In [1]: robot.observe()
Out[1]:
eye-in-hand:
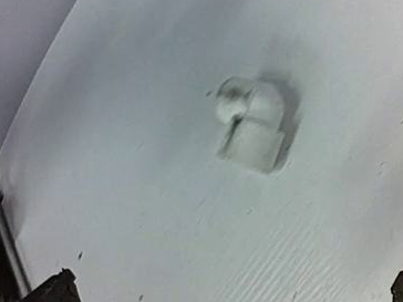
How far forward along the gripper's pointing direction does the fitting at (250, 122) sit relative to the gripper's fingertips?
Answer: approximately 14.6 cm
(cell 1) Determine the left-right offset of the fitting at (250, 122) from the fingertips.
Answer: 0.9 cm right
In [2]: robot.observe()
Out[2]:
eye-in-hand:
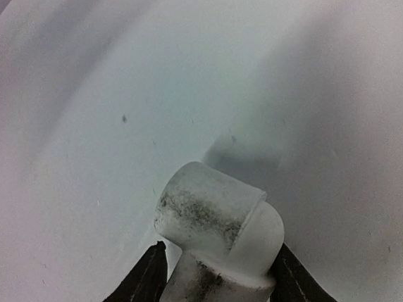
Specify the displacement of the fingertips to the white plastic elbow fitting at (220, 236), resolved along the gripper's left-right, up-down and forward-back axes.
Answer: 0.1 cm left; 2.5 cm up; 1.0 cm back
